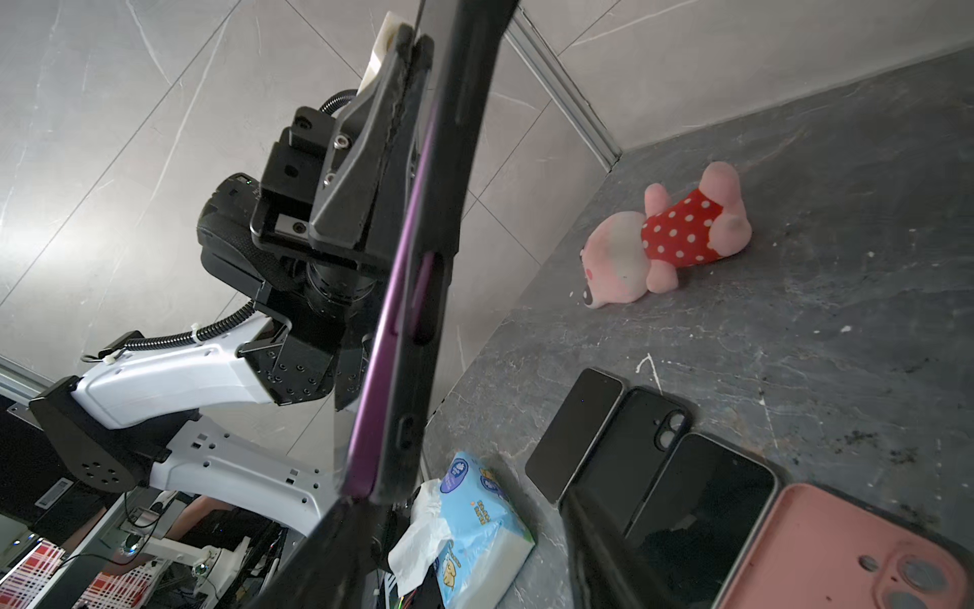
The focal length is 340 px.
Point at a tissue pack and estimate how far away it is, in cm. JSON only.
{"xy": [478, 563], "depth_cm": 33.7}
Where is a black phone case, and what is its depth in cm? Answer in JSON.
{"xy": [617, 476], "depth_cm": 33.0}
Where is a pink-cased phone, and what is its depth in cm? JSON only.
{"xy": [830, 556], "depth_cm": 20.4}
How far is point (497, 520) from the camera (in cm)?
34.7
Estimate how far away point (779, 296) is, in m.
0.314
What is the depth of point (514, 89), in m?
0.714
